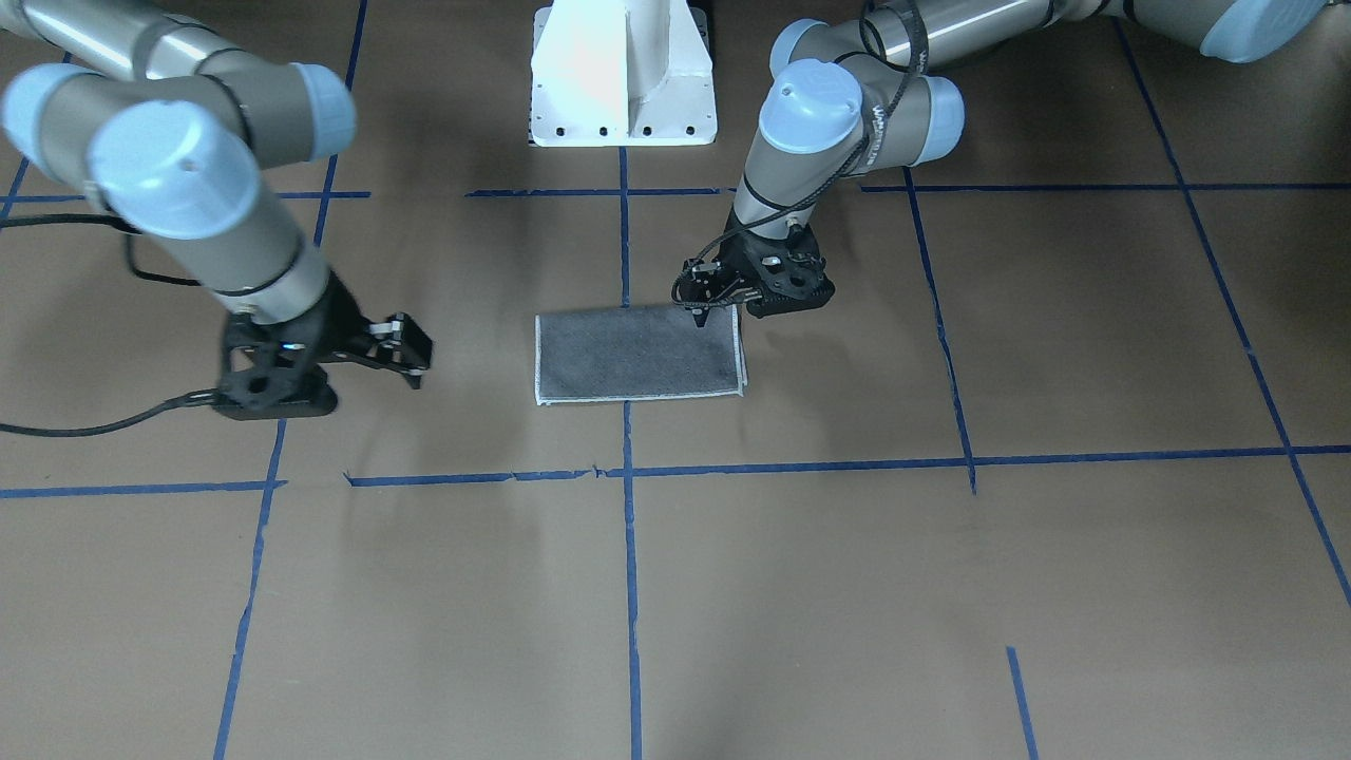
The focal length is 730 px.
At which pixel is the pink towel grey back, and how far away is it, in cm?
(665, 352), 89.0 cm
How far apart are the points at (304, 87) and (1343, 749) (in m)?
1.165
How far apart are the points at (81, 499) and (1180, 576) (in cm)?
121.4
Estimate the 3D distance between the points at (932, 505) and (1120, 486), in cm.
22.6
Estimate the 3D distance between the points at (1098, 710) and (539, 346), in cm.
72.6
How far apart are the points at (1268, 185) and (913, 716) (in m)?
0.935
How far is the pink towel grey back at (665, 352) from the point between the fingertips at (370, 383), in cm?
34.0
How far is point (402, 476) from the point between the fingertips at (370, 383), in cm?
15.5
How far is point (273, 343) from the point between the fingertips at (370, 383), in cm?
17.7
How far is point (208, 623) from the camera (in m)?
0.750
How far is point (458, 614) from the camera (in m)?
0.766
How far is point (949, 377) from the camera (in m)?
0.898
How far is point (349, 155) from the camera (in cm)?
100.0
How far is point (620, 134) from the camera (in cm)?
100.9
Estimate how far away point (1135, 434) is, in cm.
88.3
